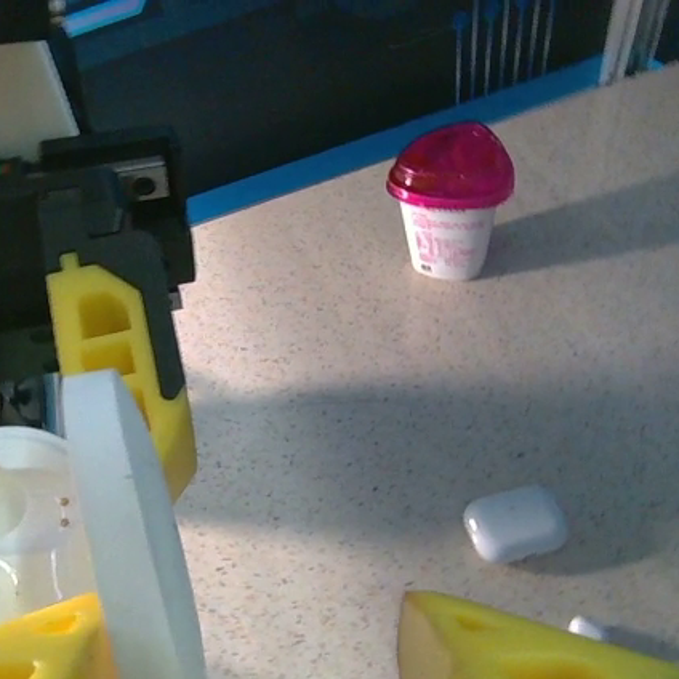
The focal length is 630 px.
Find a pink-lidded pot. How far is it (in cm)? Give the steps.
Location: (452, 176)
Edge pixels: (434, 132), (481, 270)
Span in the image = sqrt((481 - 434)**2 + (270 - 132)**2) = 146 px
Physical span ~ 12.3 cm
Depth = focal length * physical span / span in the image = 630 * 12.3 / 146 = 53.1 cm
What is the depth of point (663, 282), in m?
0.511
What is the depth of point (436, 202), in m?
0.490
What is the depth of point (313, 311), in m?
0.578
